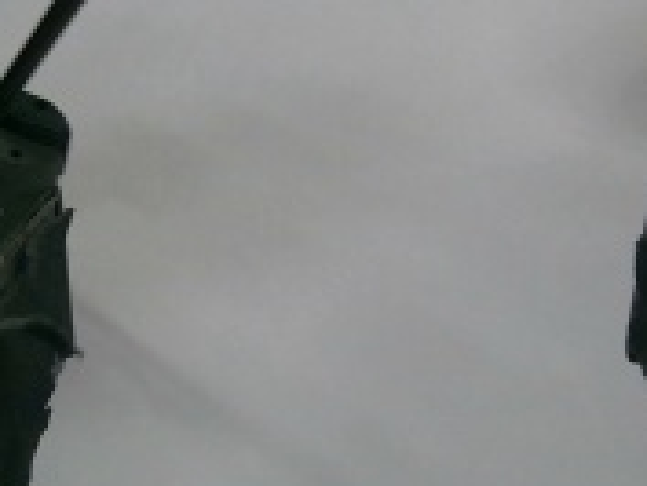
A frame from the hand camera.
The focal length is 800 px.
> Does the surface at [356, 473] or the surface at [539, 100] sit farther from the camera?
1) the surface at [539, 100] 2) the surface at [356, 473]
1)
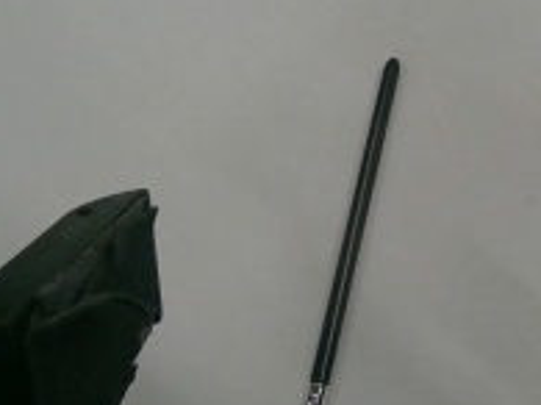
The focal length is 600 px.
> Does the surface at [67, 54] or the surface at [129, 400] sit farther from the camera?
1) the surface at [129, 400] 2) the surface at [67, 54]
2)
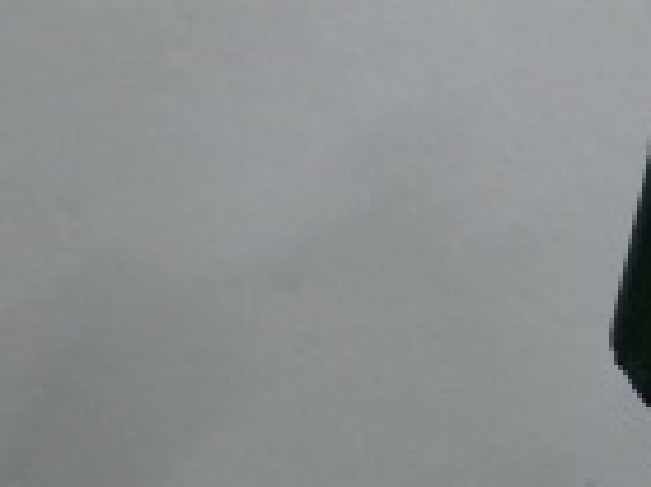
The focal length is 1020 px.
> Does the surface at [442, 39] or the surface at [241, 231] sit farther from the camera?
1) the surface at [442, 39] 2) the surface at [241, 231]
1)
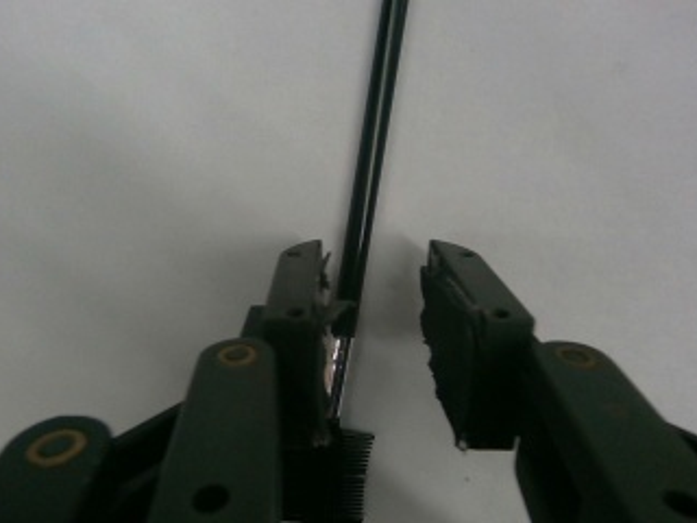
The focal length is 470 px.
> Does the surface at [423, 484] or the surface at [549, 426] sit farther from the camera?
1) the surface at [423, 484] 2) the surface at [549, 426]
1)
